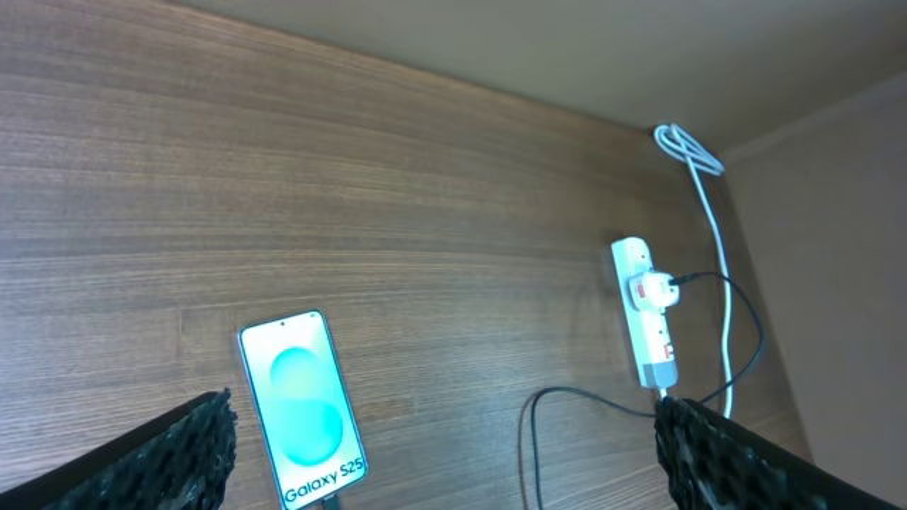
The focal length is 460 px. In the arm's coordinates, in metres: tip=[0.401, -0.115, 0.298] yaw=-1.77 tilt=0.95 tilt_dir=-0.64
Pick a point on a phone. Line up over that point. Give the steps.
Phone: pixel (313, 441)
Going straight down, the gripper lands at: (237, 427)
Gap right in the image ~ 0.057 m
Gap up in the image ~ -0.009 m
Image right, in the arm's axes = (cos(yaw), sin(yaw)) = (cos(-1.77), sin(-1.77)) = (-0.198, -0.980)
Image up, in the arm's axes = (-sin(yaw), cos(yaw)) = (0.980, -0.198)
Move = gap right * image right + gap up * image up = 0.057 * (-0.198, -0.980) + (-0.009) * (0.980, -0.198) = (-0.020, -0.054) m
Target = tip + move = (0.401, -0.115) + (-0.020, -0.054) = (0.381, -0.169) m
Distance to move = sqrt((-0.020)**2 + (-0.054)**2) = 0.058 m
Lined up to begin with (within 0.02 m)? 0.058 >= 0.02, so no
